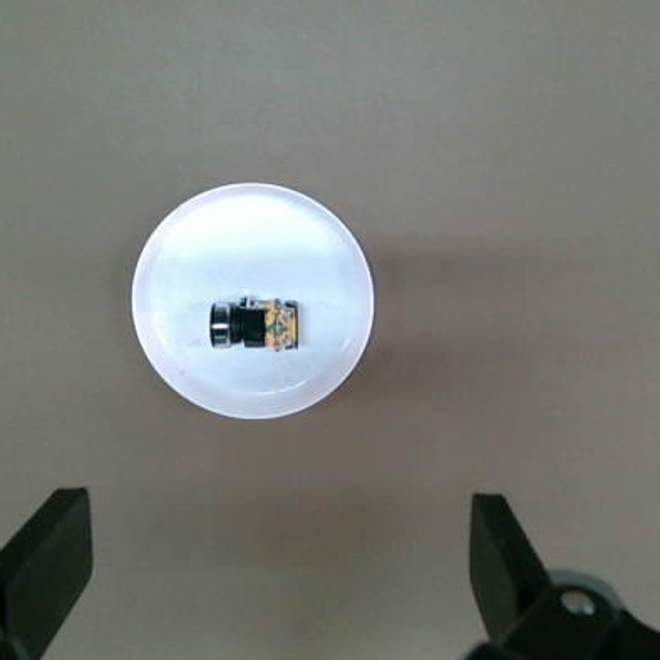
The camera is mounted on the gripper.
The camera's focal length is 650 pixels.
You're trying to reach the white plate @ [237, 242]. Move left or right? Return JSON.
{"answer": "left"}
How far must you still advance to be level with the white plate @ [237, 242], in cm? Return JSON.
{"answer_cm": 34.8}
